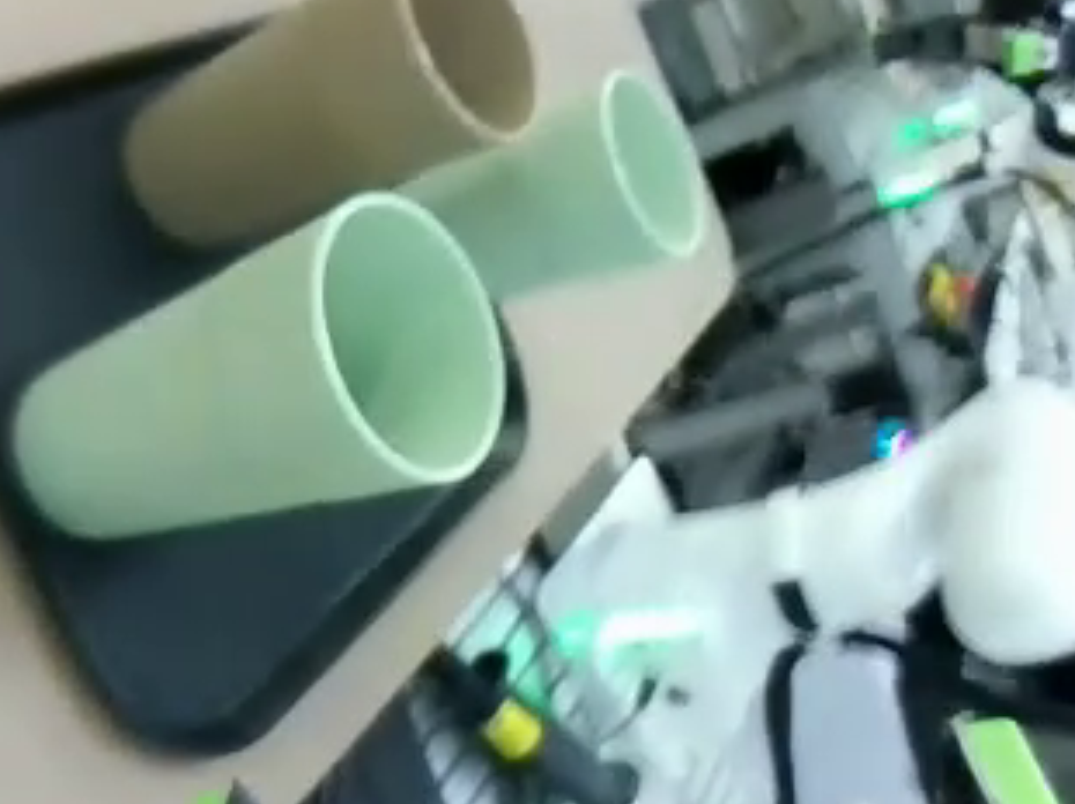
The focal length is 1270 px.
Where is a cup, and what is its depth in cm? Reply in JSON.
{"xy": [254, 421], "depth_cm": 34.3}
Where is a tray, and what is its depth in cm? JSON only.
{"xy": [26, 254], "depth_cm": 44.7}
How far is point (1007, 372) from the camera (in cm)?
236.4
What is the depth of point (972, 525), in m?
0.815
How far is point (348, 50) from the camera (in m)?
0.433
